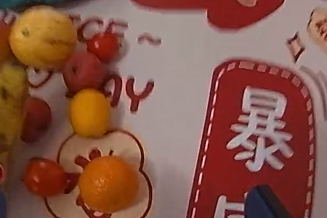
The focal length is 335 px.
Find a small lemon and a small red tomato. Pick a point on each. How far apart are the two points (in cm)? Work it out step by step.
Small lemon: at (90, 111), depth: about 23.9 cm
Small red tomato: at (45, 177), depth: about 22.3 cm
Offset across the image: about 5.4 cm
Depth offset = 23.9 - 22.3 = 1.6 cm
Straight-line distance = sqrt(offset across the image^2 + depth offset^2) = sqrt(5.4^2 + 1.6^2) = 5.6 cm
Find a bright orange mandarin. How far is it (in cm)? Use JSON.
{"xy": [108, 184], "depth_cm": 20.5}
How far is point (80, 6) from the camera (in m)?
0.33
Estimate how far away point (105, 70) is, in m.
0.28
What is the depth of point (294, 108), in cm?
25.4
